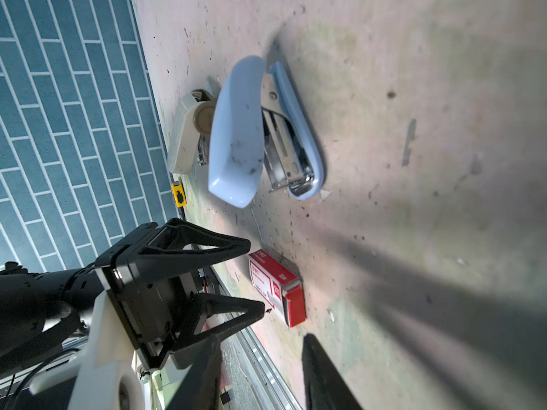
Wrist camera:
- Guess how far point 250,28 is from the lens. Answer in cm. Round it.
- Depth: 13 centimeters.
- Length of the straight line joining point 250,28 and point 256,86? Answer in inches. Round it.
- Straight line: 2 inches.
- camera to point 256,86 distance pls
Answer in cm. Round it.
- I'd estimate 10 centimeters.
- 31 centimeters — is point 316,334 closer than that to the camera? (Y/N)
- Y
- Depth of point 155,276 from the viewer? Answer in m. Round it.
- Roughly 0.14 meters.
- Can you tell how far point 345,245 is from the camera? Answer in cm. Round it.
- 10 centimeters.
